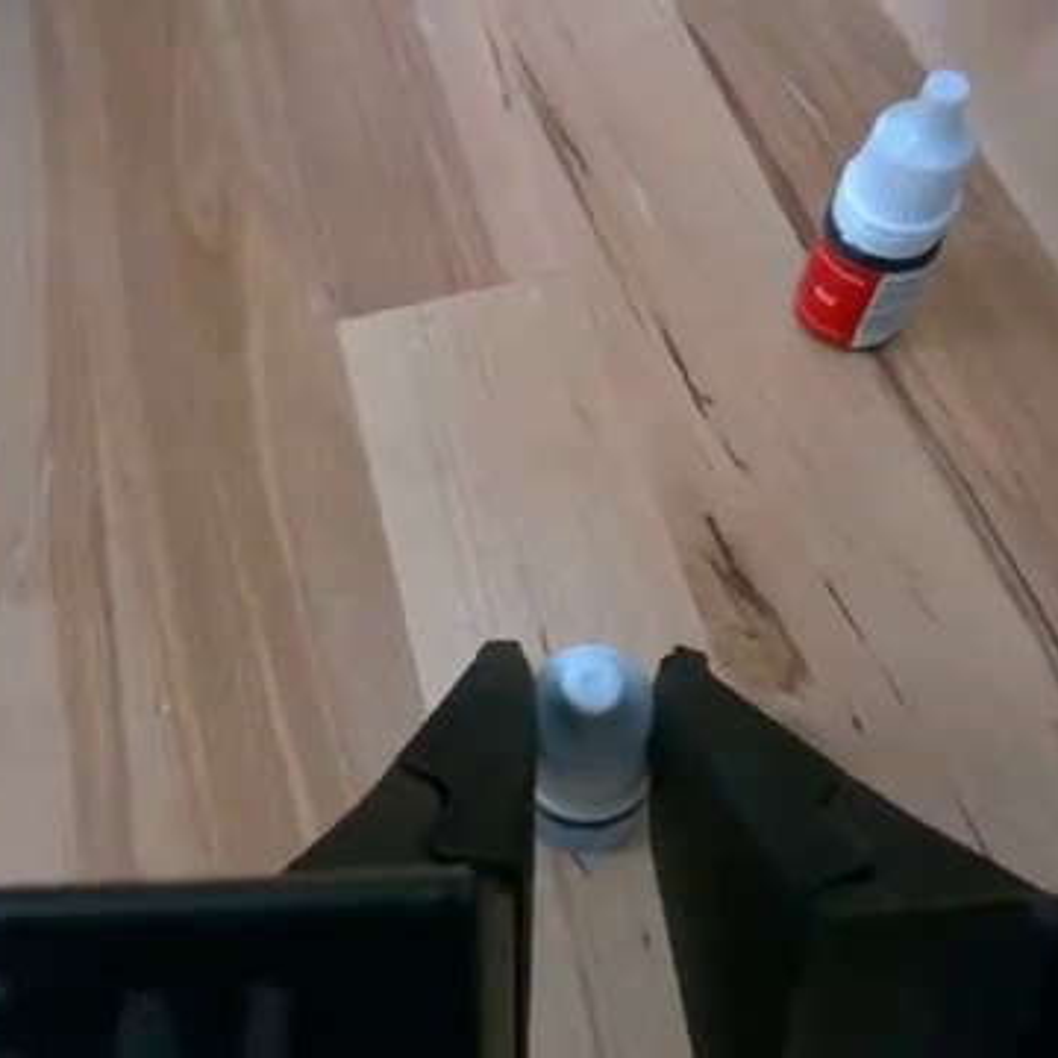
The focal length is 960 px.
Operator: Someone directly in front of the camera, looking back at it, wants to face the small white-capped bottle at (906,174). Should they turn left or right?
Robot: left
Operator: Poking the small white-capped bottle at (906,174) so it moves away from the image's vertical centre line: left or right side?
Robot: left
